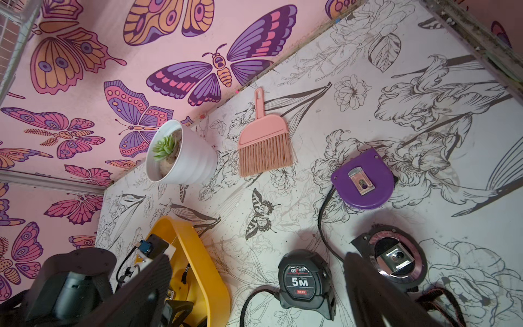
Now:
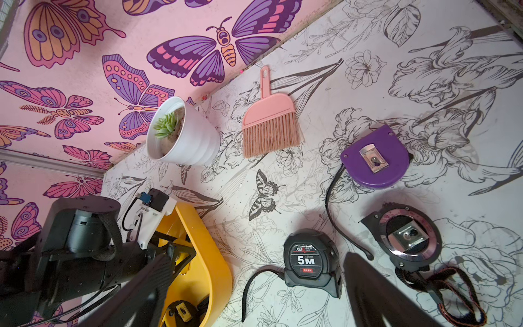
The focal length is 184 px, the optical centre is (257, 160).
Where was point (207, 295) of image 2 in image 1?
[205, 318]
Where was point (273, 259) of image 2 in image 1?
[269, 278]
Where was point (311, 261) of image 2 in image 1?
[305, 282]
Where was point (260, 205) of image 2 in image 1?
[256, 224]
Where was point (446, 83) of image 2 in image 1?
[426, 108]
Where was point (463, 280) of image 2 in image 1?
[450, 301]
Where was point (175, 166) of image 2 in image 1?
[173, 184]
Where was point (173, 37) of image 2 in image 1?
[171, 63]
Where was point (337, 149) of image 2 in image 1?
[328, 170]
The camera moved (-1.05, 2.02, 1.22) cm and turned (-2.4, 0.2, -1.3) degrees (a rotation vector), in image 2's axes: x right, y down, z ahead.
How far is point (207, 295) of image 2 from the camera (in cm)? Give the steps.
Same point in image 1: (205, 318)
Lens distortion: small, but non-square pixels can throw off triangulation
Depth: about 34.4 cm
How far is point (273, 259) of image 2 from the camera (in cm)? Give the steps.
Same point in image 1: (269, 278)
Lens distortion: small, but non-square pixels can throw off triangulation
Depth: about 29.8 cm
